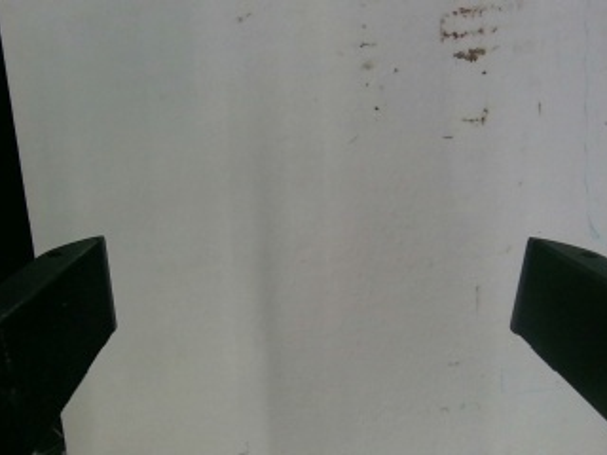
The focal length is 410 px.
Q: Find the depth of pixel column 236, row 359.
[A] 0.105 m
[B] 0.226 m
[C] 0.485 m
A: [B] 0.226 m
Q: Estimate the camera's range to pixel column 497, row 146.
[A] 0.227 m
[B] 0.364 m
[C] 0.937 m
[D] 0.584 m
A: [A] 0.227 m
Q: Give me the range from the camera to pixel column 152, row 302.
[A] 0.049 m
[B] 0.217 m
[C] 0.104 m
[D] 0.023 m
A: [B] 0.217 m
